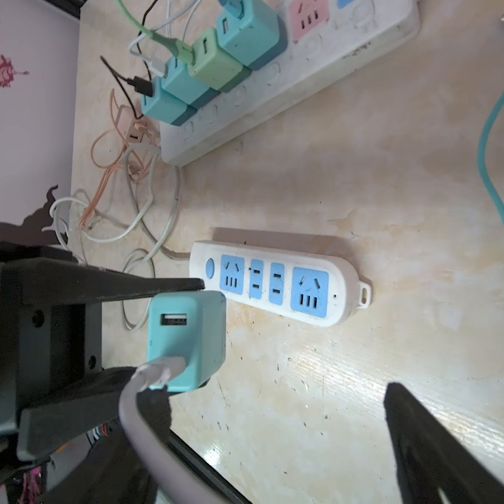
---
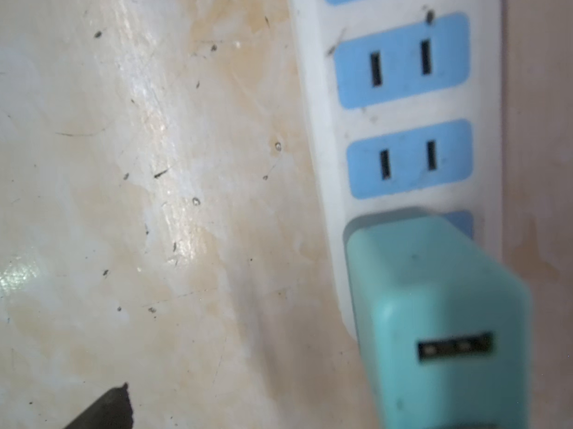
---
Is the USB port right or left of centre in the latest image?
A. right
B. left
A
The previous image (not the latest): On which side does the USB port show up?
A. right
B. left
B
